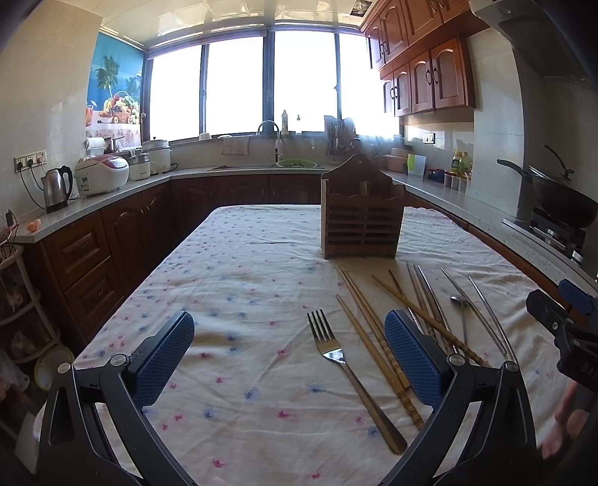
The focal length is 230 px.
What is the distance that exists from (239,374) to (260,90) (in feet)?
7.52

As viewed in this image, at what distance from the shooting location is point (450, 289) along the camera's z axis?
0.30 meters

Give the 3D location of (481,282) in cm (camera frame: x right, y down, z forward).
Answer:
(35.5, 6.8, 30.6)

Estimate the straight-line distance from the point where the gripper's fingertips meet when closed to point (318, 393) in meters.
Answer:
0.10

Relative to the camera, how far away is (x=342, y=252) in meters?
0.41

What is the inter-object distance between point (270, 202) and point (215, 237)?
3.436 feet

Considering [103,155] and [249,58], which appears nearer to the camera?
[103,155]

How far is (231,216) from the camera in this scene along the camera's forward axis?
0.65 meters

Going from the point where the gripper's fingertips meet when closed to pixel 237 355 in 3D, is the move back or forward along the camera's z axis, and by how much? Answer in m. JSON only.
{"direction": "forward", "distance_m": 0.078}

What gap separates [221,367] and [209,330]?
56mm

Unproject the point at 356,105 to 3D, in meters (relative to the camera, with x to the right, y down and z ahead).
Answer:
(0.660, -1.337, 1.847)

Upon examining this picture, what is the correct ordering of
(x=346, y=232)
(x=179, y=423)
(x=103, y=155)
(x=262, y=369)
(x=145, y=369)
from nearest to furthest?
(x=145, y=369), (x=179, y=423), (x=262, y=369), (x=346, y=232), (x=103, y=155)

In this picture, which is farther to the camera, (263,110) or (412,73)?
(263,110)

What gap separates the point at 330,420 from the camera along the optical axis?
5.63 inches

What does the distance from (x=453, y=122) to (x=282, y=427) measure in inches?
70.80

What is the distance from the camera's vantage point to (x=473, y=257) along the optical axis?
15.68 inches

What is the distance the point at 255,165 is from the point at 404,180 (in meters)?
1.21

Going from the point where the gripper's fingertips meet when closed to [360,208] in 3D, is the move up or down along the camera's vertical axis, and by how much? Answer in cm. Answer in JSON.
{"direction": "up", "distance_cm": 9.7}

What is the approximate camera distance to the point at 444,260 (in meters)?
0.39

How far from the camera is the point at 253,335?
0.23m

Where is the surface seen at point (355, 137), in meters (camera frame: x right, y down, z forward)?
(0.542, -0.860, 1.648)

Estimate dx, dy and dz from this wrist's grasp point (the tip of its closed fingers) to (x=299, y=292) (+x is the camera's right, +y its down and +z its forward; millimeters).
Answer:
(16, 30, 182)

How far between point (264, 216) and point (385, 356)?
0.51 meters

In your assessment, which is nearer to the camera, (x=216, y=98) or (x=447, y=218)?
(x=447, y=218)

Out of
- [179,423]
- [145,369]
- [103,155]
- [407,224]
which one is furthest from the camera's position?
[103,155]

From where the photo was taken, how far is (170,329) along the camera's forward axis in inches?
3.36

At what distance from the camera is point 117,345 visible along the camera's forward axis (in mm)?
194
